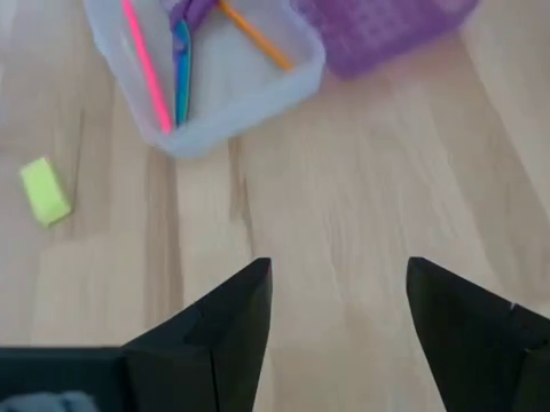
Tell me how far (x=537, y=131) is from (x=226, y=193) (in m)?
0.22

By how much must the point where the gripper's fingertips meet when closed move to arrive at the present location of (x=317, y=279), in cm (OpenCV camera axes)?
(0.7, 2.6, 11.3)

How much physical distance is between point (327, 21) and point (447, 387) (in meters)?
0.29

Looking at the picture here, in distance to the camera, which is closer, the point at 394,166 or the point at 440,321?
the point at 440,321

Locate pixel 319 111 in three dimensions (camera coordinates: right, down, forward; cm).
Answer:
(3.3, -6.9, 26.9)

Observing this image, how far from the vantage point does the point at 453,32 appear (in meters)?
0.28

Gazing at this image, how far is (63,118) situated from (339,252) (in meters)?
0.23

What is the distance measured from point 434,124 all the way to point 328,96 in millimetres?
79

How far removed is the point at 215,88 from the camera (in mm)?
285

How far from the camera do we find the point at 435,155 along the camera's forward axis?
24.4cm

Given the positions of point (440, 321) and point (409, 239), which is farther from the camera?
point (409, 239)

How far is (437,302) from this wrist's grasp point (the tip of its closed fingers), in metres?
0.03

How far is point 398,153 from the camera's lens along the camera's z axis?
0.25 metres

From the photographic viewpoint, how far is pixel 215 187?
25.4cm

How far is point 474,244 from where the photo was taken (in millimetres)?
218

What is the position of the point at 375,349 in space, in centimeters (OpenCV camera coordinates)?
(5.6, 8.0, 20.2)

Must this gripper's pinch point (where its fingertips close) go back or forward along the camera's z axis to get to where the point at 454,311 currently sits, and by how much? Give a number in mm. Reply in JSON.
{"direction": "back", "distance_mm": 33}

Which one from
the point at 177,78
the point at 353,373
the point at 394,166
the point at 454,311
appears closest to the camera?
the point at 454,311

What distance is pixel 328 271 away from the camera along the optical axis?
222mm

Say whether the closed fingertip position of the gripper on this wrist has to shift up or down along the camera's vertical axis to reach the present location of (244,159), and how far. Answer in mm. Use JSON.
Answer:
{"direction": "up", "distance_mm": 51}

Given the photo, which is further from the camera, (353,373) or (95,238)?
(95,238)

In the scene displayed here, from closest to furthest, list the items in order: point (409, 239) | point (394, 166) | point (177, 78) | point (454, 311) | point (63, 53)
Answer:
point (454, 311) → point (409, 239) → point (394, 166) → point (177, 78) → point (63, 53)

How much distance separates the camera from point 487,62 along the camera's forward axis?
0.27 metres

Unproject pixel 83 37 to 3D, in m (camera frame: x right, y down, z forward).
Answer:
(-0.162, -0.143, 0.325)

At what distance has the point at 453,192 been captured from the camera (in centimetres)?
23.3

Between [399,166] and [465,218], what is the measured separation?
0.05 meters

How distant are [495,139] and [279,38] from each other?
17.9cm
